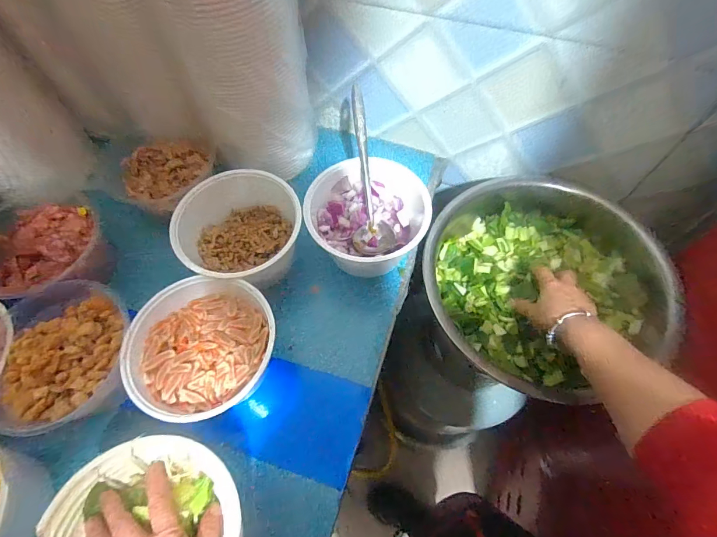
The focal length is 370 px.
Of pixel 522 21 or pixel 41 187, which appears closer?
pixel 522 21

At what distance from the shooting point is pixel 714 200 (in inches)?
20.49

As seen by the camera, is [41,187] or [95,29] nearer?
[95,29]

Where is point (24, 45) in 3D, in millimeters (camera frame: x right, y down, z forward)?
(-474, -318, 528)

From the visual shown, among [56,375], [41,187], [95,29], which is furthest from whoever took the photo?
[41,187]

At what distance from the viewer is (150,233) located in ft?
1.840

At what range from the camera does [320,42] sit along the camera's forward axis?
1.827ft

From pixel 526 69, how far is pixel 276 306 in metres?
0.477

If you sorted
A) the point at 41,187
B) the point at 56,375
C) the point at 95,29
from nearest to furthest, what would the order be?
the point at 56,375
the point at 95,29
the point at 41,187

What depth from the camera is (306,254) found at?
571 mm

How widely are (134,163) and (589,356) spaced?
689 millimetres

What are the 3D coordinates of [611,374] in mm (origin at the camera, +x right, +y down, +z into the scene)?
(257, 107, 377)

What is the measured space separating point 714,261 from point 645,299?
108 mm

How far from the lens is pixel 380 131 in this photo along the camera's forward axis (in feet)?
2.173

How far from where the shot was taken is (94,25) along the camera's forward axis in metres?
0.487

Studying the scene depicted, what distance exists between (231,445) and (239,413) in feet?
0.121

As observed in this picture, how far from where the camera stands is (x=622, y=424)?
356 millimetres

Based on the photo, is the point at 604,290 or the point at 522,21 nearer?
the point at 522,21

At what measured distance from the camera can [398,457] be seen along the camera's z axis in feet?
3.732

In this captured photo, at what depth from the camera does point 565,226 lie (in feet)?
2.056

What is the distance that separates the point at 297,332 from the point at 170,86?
39.7cm

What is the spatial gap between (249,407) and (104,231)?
0.321 meters

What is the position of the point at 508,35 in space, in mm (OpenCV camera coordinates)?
(192, -300, 477)
